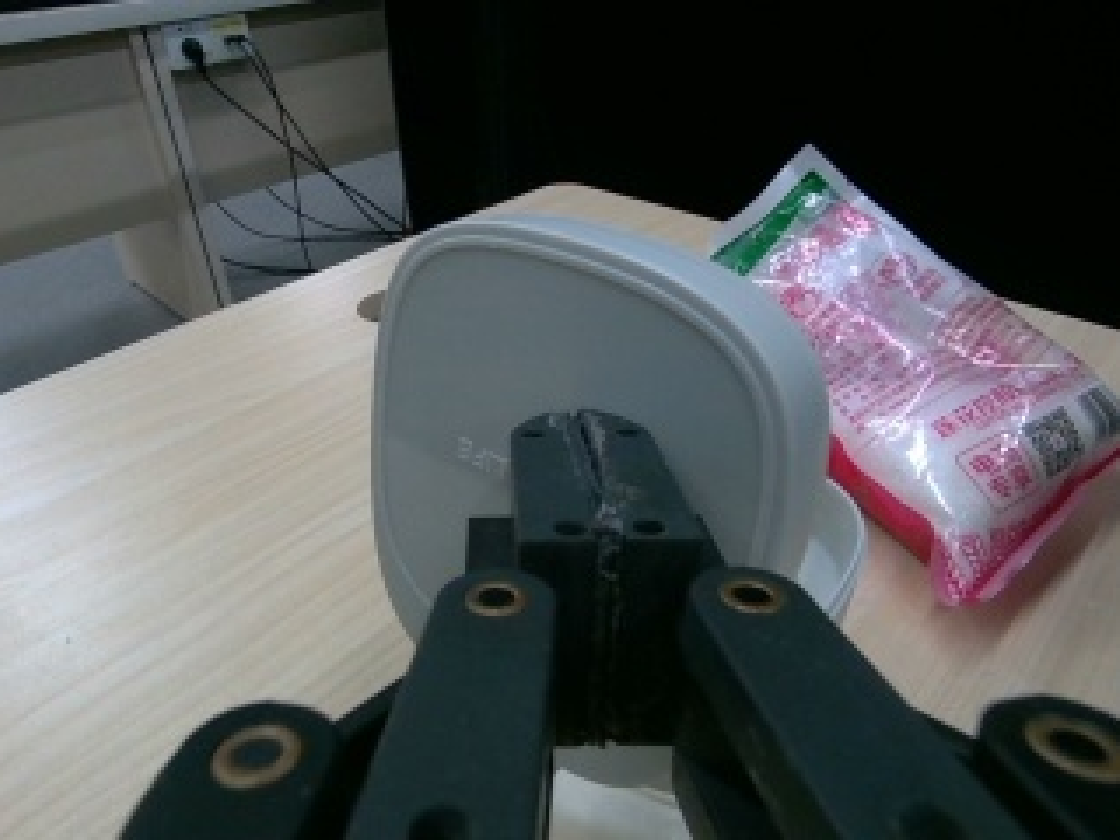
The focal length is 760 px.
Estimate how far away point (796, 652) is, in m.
0.064
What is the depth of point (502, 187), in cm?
134.3
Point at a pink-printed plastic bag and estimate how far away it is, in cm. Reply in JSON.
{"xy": [981, 428], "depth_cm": 28.3}
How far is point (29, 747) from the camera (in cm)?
24.1
